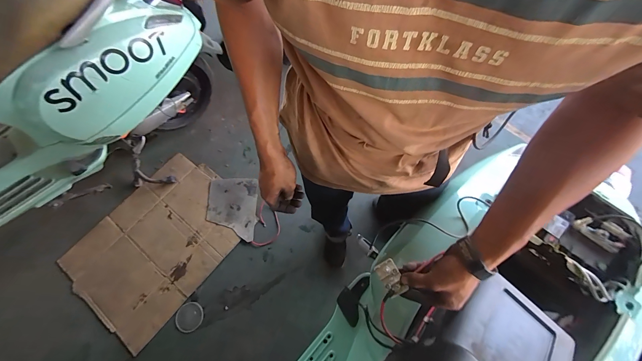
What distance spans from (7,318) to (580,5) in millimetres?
1984

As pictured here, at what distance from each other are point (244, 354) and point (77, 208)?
3.542 ft

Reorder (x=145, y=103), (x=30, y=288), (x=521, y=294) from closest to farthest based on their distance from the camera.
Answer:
(x=521, y=294) → (x=145, y=103) → (x=30, y=288)

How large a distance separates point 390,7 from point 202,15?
1799mm

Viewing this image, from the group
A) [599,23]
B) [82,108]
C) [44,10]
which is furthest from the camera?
[82,108]

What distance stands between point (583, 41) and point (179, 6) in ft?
4.286

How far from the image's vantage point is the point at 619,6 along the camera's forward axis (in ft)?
0.523

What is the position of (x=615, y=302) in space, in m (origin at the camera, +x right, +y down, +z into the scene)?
(0.538, 0.224, 0.509)

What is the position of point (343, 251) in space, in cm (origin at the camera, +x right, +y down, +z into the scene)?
(10.1, 31.9, 124.6)

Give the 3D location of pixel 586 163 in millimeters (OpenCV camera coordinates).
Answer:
(289, -19, 304)

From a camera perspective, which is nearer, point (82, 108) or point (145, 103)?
point (82, 108)

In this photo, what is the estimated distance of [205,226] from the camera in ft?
4.473

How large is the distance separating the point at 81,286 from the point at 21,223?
39.4cm

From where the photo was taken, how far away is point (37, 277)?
1281mm

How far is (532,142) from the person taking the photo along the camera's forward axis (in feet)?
1.167

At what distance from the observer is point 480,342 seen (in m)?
0.422

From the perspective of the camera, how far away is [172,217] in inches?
55.00

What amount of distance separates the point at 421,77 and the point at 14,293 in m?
1.867

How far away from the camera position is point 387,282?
48.2 cm

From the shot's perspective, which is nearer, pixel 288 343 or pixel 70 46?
pixel 70 46

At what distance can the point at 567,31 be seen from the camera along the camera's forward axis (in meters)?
0.175

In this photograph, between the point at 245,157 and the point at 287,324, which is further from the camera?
the point at 245,157

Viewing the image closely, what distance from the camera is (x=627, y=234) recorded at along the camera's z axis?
539mm
